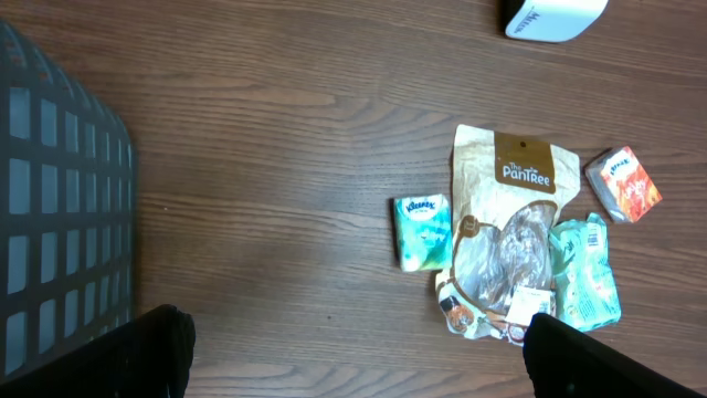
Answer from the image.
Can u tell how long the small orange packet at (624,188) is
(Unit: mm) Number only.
82
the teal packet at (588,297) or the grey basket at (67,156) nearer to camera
grey basket
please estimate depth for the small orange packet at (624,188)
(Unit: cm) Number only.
40.2
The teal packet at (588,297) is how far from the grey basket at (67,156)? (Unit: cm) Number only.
47.7
